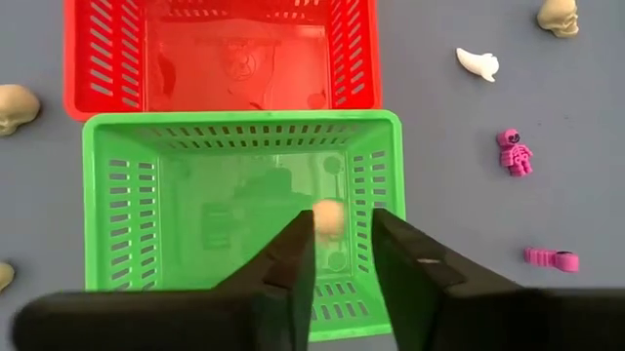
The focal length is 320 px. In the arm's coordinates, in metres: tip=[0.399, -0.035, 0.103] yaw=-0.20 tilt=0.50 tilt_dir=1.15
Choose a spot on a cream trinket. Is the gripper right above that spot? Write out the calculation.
Cream trinket: at (328, 218)
Going straight down, the gripper lands at: (308, 222)
Gap right in the image ≈ 0.013 m
Gap up in the image ≈ 0.003 m
Image right, in the arm's axes = (cos(yaw), sin(yaw)) = (cos(-0.20), sin(-0.20)) = (0.980, -0.199)
Image up, in the arm's axes = (-sin(yaw), cos(yaw)) = (0.199, 0.980)
Move = gap right × image right + gap up × image up = 0.013 × (0.980, -0.199) + 0.003 × (0.199, 0.980) = (0.013, 0.000) m
New position = tip + move = (0.399, -0.035) + (0.013, 0.000) = (0.412, -0.035) m
Length of the move = √(0.013² + 0.000²) = 0.013 m
Lined up (within 0.02 m)? 0.013 < 0.02, so yes
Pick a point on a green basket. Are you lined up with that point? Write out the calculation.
Green basket: at (118, 195)
Going straight down, the gripper lands at: (308, 222)
Gap right in the image ≈ -0.101 m
Gap up in the image ≈ 0.014 m
Image right, in the arm's axes = (cos(yaw), sin(yaw)) = (cos(-0.20), sin(-0.20)) = (0.980, -0.199)
Image up, in the arm's axes = (-sin(yaw), cos(yaw)) = (0.199, 0.980)
Move = gap right × image right + gap up × image up = -0.101 × (0.980, -0.199) + 0.014 × (0.199, 0.980) = (-0.096, 0.034) m
New position = tip + move = (0.399, -0.035) + (-0.096, 0.034) = (0.303, -0.001) m
Length of the move = √((-0.096)² + 0.034²) = 0.102 m
Lined up (within 0.02 m)? 0.102 ≥ 0.02, so no
